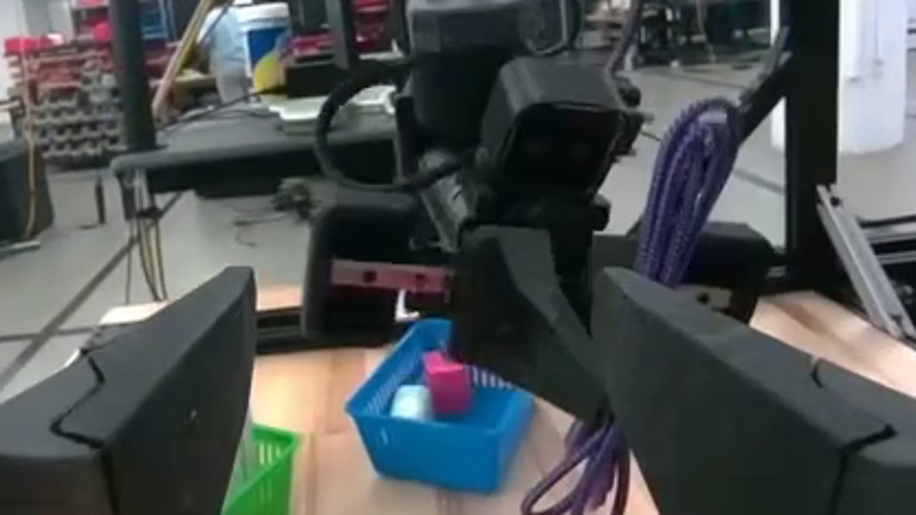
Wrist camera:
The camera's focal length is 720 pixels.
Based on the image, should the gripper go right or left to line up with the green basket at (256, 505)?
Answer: Left.
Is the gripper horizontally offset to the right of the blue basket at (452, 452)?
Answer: No.
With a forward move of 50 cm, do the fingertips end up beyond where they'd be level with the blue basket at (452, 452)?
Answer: Yes.
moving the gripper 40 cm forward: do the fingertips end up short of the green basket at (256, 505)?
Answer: No.
